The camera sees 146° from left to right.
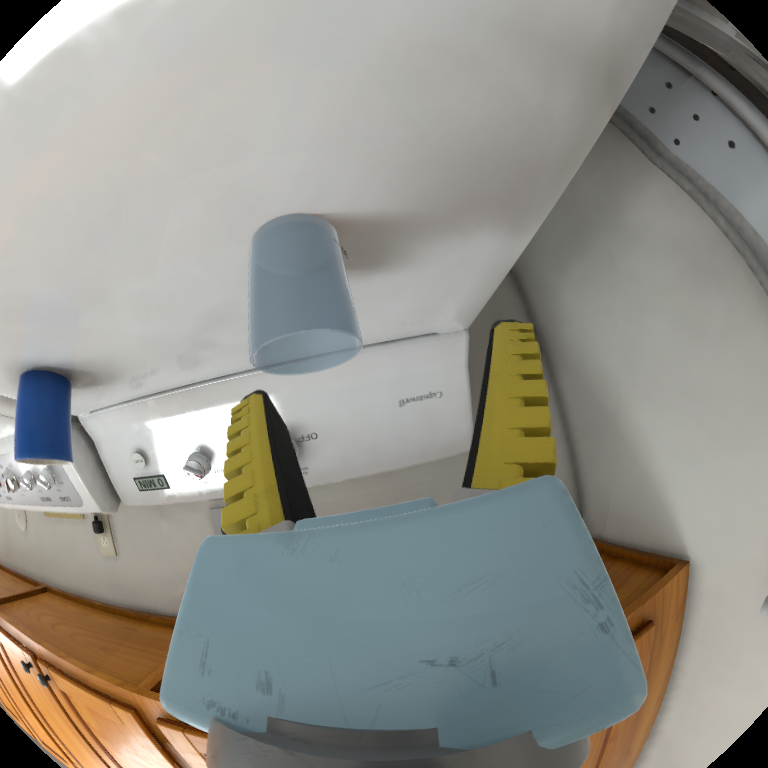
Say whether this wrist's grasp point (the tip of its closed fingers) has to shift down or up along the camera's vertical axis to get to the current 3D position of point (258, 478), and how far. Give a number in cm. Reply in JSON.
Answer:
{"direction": "down", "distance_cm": 3.0}

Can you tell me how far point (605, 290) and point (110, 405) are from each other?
32.29 inches

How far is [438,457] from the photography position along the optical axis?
443 millimetres

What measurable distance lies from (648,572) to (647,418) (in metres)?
0.27

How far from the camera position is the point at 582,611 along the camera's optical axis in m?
0.03

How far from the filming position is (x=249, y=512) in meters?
0.07

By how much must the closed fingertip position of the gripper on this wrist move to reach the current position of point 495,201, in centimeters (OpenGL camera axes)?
(7.4, 11.7, -2.1)

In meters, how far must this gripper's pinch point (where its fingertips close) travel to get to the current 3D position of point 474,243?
0.14

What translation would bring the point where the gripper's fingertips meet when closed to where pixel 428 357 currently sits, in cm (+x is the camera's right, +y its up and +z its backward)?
(6.0, 3.4, -25.3)

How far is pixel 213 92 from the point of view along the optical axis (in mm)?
62

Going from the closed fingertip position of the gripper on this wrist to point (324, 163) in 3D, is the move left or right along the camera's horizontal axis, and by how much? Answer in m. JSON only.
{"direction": "left", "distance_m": 0.027}

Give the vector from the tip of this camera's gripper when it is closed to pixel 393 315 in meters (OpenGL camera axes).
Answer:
(0.012, 0.069, -0.164)

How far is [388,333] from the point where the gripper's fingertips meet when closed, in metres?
0.22

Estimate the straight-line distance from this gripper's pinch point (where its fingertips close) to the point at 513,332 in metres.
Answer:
0.06

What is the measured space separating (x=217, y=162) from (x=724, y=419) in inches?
21.36

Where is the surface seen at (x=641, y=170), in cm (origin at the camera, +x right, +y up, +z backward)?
(36.2, 30.0, -23.6)

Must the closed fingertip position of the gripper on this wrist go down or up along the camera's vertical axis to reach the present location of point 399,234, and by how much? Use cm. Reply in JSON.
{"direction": "up", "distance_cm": 9.8}

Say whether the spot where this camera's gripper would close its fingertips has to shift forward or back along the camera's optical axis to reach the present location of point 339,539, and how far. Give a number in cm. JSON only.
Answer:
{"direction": "back", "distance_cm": 9.2}

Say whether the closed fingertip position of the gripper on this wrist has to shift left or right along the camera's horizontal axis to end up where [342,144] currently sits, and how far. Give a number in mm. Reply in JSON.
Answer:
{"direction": "left", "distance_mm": 17}

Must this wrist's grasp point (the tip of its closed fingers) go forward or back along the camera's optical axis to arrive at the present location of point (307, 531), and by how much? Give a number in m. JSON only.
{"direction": "back", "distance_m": 0.088}
